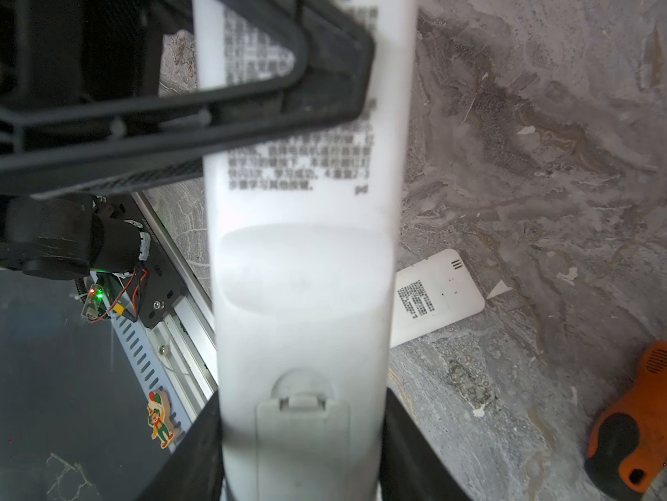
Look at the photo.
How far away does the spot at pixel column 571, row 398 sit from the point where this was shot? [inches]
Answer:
9.2 inches
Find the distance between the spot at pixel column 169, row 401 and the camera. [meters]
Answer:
0.303 meters
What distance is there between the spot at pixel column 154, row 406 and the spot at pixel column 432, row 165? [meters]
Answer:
0.383 meters
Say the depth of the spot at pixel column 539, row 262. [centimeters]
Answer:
25.0 centimeters
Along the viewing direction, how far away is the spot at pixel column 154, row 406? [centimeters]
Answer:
29.6 centimeters
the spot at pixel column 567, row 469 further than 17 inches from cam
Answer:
no
